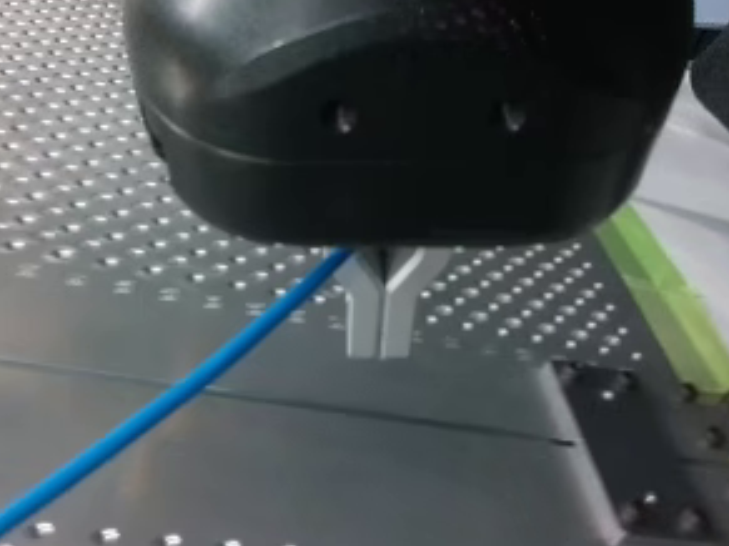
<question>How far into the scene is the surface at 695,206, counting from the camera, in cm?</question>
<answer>62.7 cm</answer>
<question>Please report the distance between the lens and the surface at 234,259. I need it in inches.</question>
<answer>14.7 in</answer>
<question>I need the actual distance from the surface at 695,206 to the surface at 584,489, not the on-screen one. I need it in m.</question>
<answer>0.374 m</answer>
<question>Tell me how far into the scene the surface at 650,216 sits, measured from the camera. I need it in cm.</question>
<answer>57.5 cm</answer>
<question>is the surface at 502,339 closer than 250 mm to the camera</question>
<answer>no</answer>
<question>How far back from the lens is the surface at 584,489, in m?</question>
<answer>0.327 m</answer>
